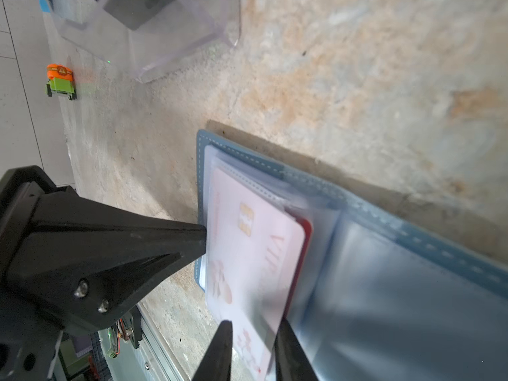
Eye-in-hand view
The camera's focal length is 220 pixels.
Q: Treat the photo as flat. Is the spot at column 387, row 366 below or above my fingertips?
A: Below.
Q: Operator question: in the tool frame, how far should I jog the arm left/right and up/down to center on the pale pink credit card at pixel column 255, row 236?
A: 0.003 m right, then 0.039 m up.
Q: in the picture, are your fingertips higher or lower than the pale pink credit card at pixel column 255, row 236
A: Lower.
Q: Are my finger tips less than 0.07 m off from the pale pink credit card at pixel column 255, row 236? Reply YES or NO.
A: YES.
